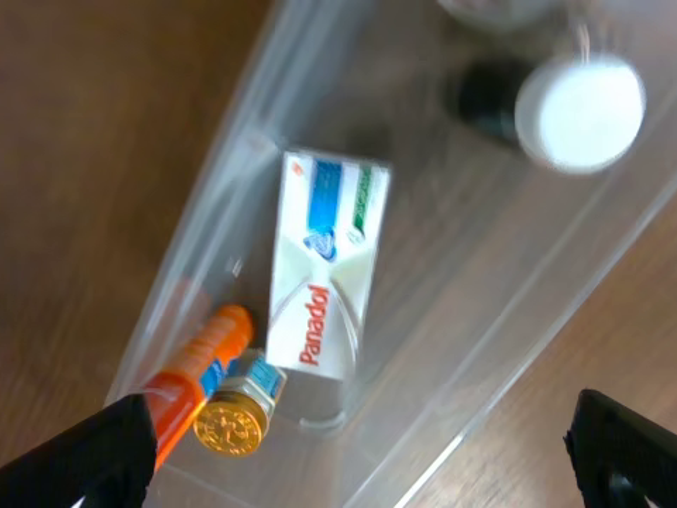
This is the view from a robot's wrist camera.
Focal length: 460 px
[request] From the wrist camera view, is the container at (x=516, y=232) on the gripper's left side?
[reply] no
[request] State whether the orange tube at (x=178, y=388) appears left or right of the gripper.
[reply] Left.
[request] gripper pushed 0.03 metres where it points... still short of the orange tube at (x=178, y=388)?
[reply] yes
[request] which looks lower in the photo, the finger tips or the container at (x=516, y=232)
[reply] In the photo, the finger tips appear lower than the container at (x=516, y=232).
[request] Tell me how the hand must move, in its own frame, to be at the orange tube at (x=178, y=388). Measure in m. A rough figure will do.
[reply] It's 0.08 metres left, 0.07 metres down and 0.08 metres forward in the gripper's frame.
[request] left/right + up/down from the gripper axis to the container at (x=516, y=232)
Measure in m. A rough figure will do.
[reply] The alignment correction needed for the container at (x=516, y=232) in gripper coordinates is 0.08 metres right and 0.03 metres down.
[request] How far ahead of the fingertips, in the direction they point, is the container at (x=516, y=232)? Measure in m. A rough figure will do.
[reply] 0.16 metres or so.
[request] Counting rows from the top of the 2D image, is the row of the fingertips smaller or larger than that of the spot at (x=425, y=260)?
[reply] The row number is larger for the fingertips.
